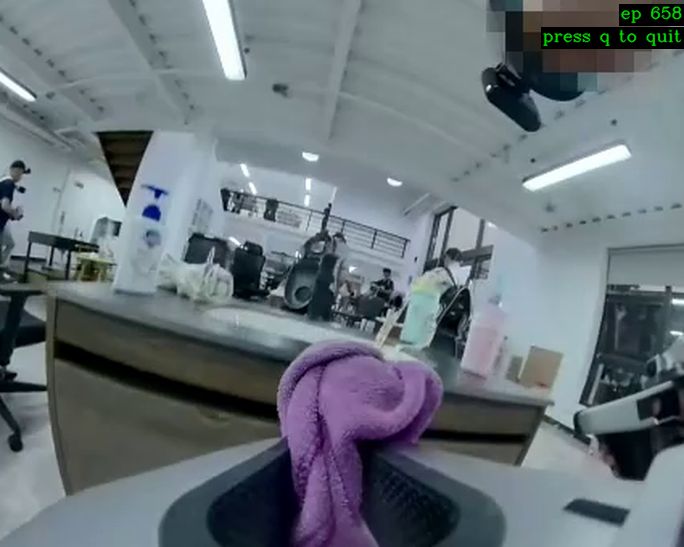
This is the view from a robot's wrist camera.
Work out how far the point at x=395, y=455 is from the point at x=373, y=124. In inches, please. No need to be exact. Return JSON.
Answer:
{"result_in": 126}
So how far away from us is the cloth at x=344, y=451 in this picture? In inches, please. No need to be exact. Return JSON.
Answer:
{"result_in": 3}
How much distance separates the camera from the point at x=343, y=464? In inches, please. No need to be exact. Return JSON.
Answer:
{"result_in": 3}
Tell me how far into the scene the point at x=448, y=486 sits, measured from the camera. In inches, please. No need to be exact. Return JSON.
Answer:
{"result_in": 2}
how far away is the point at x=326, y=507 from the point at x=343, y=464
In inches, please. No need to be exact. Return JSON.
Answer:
{"result_in": 1}
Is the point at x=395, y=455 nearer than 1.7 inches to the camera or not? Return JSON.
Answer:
{"result": false}
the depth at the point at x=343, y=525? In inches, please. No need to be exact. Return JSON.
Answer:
{"result_in": 3}
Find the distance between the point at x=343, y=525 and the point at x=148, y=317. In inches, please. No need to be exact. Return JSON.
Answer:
{"result_in": 11}
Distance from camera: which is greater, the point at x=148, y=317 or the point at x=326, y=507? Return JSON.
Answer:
{"result": "point at x=148, y=317"}
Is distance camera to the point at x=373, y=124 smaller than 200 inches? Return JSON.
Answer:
{"result": true}
